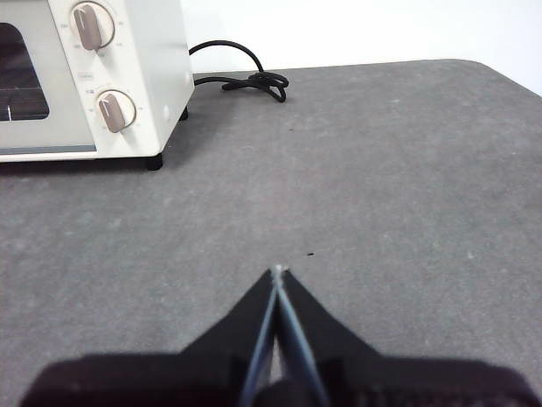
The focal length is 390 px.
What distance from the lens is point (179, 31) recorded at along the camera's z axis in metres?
0.502

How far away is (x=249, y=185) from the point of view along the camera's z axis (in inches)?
16.07

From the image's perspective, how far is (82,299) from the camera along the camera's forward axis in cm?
28.7

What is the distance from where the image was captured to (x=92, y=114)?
0.382 metres

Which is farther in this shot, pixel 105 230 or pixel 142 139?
pixel 142 139

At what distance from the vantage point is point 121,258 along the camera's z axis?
0.322 meters

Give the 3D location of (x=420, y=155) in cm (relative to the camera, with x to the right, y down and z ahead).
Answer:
(16.9, -5.5, 44.4)

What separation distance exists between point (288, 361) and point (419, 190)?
0.319m

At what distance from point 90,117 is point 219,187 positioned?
0.139m

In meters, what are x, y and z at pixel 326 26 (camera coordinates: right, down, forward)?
(0.102, -0.323, 0.720)

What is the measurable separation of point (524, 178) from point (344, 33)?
459 millimetres

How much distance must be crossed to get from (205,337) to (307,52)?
0.736 m

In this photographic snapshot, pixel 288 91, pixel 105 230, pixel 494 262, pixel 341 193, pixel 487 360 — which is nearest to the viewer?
pixel 487 360

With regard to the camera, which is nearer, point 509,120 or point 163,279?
point 163,279

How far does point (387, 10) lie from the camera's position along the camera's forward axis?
70.6 cm

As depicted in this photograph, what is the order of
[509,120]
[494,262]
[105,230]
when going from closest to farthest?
1. [494,262]
2. [105,230]
3. [509,120]

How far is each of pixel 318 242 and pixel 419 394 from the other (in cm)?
27.7

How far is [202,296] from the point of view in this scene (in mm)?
284

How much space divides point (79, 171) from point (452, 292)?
15.47 inches

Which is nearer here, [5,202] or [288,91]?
[5,202]

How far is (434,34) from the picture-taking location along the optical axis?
72.7cm

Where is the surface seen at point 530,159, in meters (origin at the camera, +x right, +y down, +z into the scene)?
(0.282, -0.048, 0.424)

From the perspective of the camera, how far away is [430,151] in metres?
0.449
